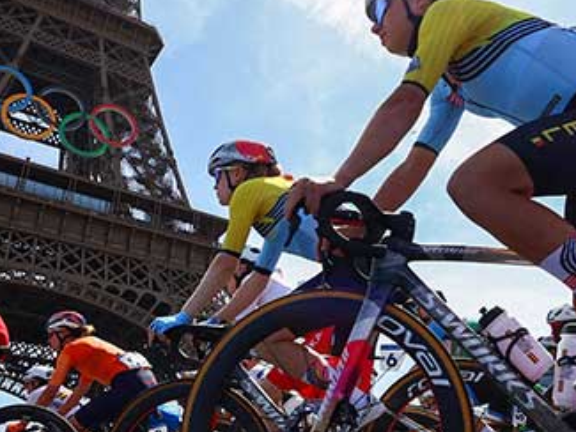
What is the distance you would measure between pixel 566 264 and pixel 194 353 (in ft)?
8.72

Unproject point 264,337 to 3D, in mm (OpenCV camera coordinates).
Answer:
(-60, 380, 2732)

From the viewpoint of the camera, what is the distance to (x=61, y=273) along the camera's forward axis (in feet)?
95.8

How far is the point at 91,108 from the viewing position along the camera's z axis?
3634 cm

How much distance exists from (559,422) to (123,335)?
30080mm

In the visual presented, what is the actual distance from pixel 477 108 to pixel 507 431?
4.14 ft

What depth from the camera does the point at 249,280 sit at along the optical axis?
490 cm

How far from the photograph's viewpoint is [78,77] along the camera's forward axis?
120 ft

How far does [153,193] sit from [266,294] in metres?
27.1

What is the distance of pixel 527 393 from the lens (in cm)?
229

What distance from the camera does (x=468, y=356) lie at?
2507 mm

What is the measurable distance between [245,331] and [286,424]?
33 cm

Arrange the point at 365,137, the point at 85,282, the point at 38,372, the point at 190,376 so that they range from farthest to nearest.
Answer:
the point at 85,282 → the point at 38,372 → the point at 190,376 → the point at 365,137

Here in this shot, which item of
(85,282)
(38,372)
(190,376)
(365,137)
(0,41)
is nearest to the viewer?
(365,137)

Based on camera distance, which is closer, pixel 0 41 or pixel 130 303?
pixel 130 303

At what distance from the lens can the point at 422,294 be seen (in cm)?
255

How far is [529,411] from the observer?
225cm

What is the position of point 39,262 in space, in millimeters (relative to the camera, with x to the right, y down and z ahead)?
(-7788, 1468, 29243)

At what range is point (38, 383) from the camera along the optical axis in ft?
27.8

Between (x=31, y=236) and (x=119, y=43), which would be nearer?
(x=31, y=236)

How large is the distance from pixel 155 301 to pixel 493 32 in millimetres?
27697

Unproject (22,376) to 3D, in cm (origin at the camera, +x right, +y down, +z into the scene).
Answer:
(-247, 152, 875)
